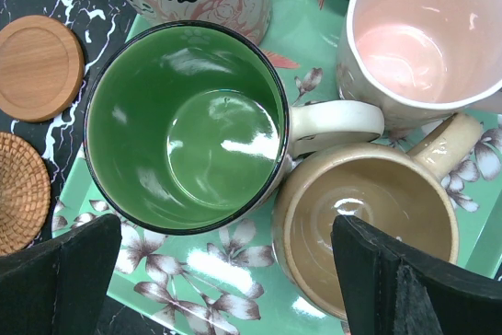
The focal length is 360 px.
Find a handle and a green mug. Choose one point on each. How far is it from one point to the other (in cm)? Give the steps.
Handle: at (443, 148), depth ≈ 18.4 cm
Green mug: at (194, 134), depth ≈ 27.1 cm
Difference across the image ≈ 14.1 cm
Depth difference = 27.1 - 18.4 = 8.7 cm
Total distance = √(difference across the image² + depth difference²) = √(14.1² + 8.7²) = 16.6 cm
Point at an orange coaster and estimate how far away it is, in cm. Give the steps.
Pixel: (35, 56)
Edges: (34, 16), (34, 121)
Size in pixels = 121 - 16 = 105 px
Real size ≈ 8.9 cm
Distance from the camera = focal length × real size / size in pixels = 360 × 8.9 / 105 = 30.5 cm
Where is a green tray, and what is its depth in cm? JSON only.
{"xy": [261, 326], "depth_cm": 27.3}
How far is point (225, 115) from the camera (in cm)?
26.9
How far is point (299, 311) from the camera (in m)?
0.27
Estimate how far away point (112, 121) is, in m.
0.19
